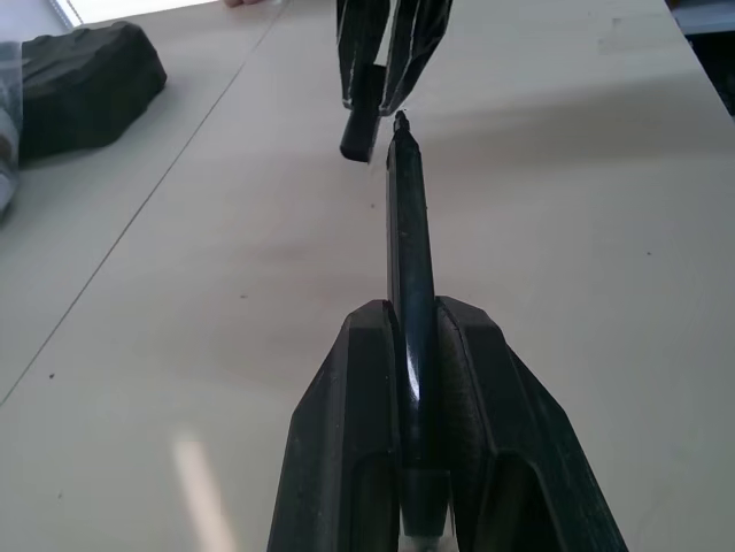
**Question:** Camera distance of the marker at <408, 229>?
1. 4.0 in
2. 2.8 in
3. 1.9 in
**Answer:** 1.

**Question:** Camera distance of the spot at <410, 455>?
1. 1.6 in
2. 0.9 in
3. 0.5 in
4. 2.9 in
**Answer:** 4.

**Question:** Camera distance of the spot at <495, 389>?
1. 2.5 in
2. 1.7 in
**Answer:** 1.

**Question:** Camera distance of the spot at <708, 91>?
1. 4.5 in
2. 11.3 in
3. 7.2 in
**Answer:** 2.

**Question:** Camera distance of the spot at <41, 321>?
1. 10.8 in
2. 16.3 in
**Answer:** 1.

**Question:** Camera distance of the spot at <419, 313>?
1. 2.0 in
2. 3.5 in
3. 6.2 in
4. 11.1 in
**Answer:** 2.

